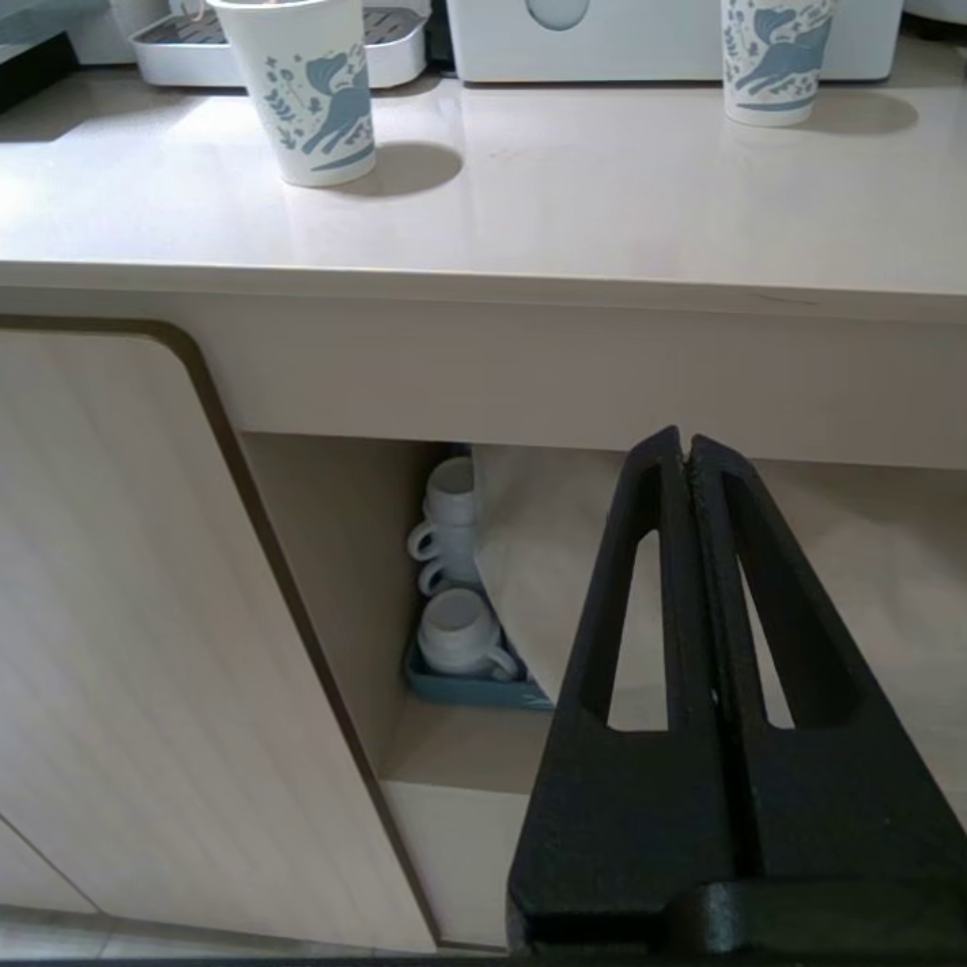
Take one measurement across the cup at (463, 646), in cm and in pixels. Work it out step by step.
Physical size ≈ 8.1 cm
Endpoints: (437, 594), (478, 676)
Size in pixels = √((478 - 437)² + (676 - 594)²) = 92 px
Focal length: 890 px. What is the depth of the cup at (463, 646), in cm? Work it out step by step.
Distance = focal length × physical size / size in pixels = 890 × 8.1 / 92 = 78.4 cm
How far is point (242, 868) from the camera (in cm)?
88.2
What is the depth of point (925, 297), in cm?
38.9
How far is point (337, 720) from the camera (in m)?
0.670
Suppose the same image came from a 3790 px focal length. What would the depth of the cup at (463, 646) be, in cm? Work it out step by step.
Distance = focal length × physical size / size in pixels = 3790 × 8.1 / 92 = 333.7 cm
